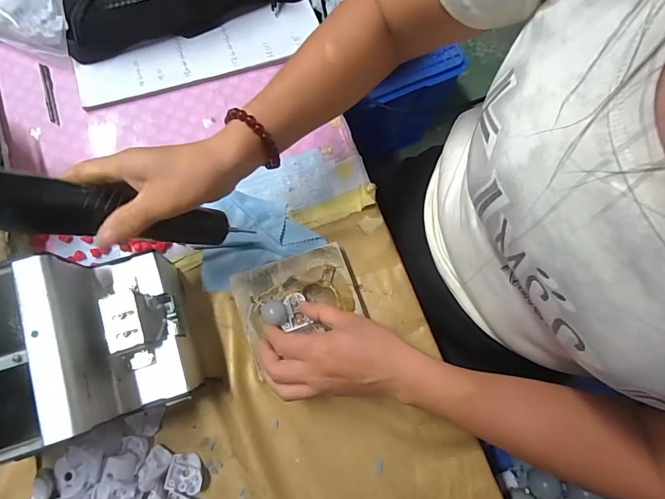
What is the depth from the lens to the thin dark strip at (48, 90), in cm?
44.5
